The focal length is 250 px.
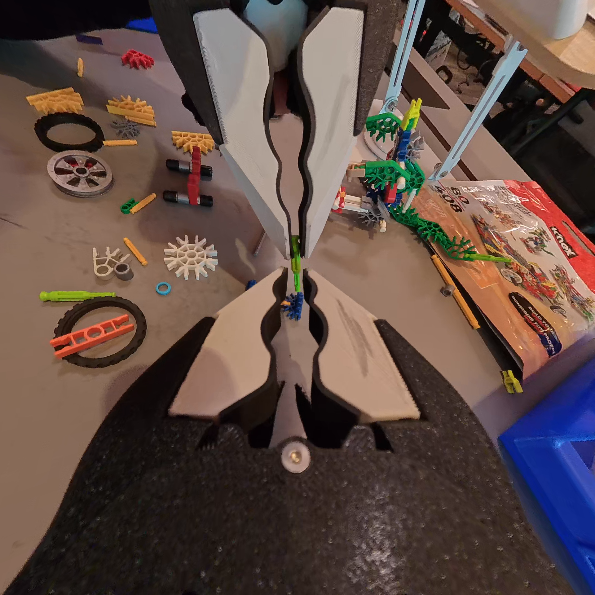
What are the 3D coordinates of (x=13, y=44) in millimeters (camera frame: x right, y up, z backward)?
(-268, 238, -235)

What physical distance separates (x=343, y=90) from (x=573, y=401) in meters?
0.27

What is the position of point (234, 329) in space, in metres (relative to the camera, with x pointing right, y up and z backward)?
(-0.023, -0.011, -0.090)

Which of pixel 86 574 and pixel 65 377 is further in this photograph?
pixel 65 377

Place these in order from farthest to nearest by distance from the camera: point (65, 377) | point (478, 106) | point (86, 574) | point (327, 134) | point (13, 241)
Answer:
point (478, 106), point (13, 241), point (65, 377), point (327, 134), point (86, 574)

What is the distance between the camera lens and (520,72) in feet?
4.33

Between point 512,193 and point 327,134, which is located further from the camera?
point 512,193

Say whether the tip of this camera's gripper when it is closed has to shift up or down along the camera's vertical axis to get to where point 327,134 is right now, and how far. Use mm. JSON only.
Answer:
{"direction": "up", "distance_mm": 59}

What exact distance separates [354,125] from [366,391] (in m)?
0.11

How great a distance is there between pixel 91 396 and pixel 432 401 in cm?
17.0

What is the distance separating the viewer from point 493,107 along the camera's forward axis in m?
2.19

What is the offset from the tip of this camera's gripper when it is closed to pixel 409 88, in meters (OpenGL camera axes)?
(0.213, 0.384, -0.324)

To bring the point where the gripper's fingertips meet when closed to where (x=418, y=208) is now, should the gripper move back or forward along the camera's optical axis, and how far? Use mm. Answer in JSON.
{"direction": "forward", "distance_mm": 142}

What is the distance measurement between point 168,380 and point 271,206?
0.09 m

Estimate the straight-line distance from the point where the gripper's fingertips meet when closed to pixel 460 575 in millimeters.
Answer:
130

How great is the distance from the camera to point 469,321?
250 mm

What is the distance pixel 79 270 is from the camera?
0.17 metres

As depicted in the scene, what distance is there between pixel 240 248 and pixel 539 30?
25.8 cm

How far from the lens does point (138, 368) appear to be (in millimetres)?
152

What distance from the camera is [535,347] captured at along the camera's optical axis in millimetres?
234

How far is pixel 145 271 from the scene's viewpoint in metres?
0.18

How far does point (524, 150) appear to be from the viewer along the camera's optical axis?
3.613 feet

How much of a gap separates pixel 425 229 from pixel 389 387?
25.8cm

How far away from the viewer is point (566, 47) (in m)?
0.16

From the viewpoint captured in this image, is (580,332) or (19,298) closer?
(19,298)

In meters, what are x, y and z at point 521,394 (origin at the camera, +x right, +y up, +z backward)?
(0.205, -0.089, -0.229)

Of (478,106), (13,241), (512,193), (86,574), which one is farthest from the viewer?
(512,193)
